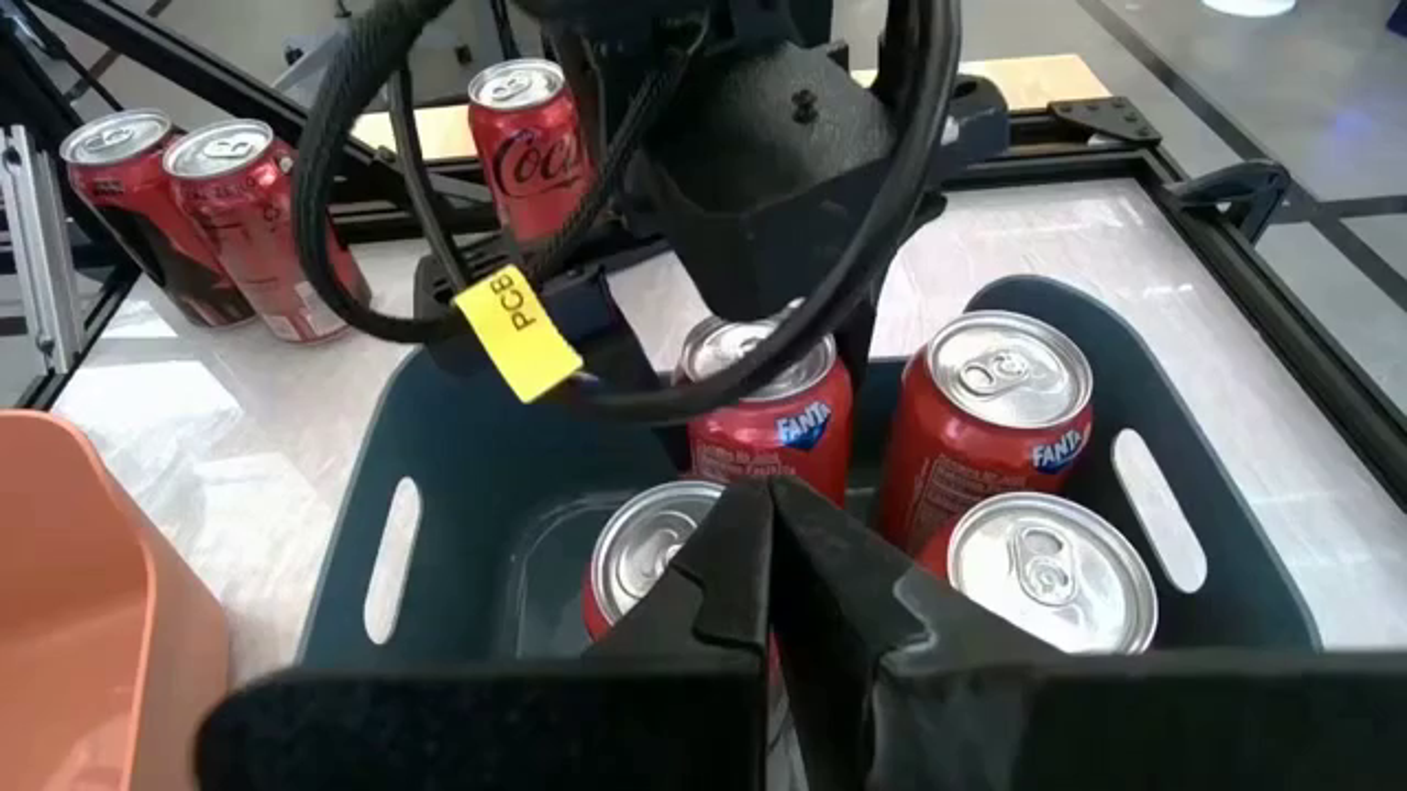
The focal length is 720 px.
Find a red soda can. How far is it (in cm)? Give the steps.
Location: (994, 418)
Opposite edges: (893, 420), (1079, 454)
Apparent size = √((1079 − 893)² + (454 − 420)²) = 189 px
Actual size ≈ 6.2 cm
Distance from the camera = focal length × actual size ÷ apparent size = 720 × 6.2 ÷ 189 = 23.6 cm
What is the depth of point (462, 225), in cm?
50.6
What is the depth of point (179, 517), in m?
0.376
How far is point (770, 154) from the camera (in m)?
0.148
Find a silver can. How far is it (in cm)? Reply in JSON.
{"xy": [1047, 567], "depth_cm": 19.8}
